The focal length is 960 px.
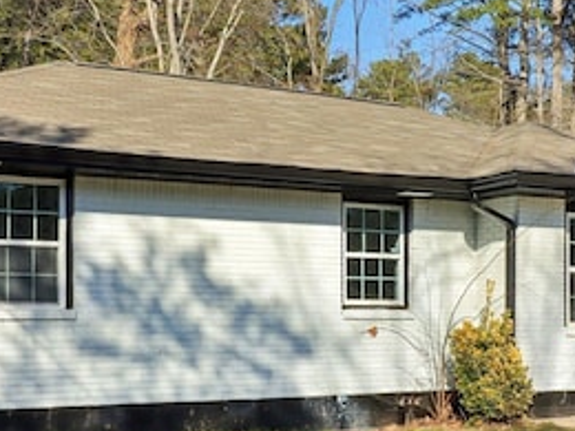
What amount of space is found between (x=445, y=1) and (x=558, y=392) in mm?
22430

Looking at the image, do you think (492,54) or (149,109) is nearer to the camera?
(149,109)

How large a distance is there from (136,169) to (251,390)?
273 centimetres

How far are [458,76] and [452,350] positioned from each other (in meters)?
23.8

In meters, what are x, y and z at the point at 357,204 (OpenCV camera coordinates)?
(0.80, -0.13, 11.18)

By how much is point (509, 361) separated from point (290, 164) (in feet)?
10.9

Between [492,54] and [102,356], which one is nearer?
[102,356]

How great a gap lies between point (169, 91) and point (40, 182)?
3.82 m

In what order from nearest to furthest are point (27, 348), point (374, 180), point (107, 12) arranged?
point (27, 348), point (374, 180), point (107, 12)

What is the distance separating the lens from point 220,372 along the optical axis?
10153 millimetres

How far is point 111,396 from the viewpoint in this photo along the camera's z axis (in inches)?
374

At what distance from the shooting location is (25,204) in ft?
30.4

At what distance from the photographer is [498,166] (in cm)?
1153

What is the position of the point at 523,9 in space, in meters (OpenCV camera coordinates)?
(7.39, -6.45, 30.45)

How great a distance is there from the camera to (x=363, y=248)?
1124 centimetres

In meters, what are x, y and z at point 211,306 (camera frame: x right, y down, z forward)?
(-0.80, 0.95, 10.12)

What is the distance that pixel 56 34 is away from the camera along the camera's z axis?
28248mm

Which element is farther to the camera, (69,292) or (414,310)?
(414,310)

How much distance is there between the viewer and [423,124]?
1438cm

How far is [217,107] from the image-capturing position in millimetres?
12476

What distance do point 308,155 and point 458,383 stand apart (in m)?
3.12

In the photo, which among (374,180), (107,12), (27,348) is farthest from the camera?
(107,12)

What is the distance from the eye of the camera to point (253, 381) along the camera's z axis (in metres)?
10.3
